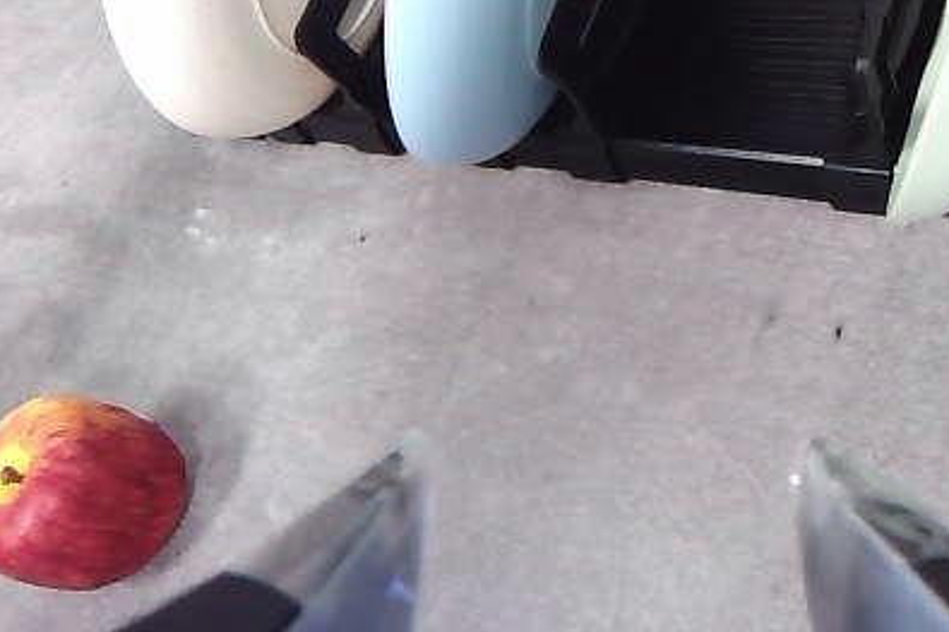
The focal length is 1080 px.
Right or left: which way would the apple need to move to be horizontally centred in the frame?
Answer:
Right
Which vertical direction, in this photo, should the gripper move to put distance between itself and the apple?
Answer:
Up
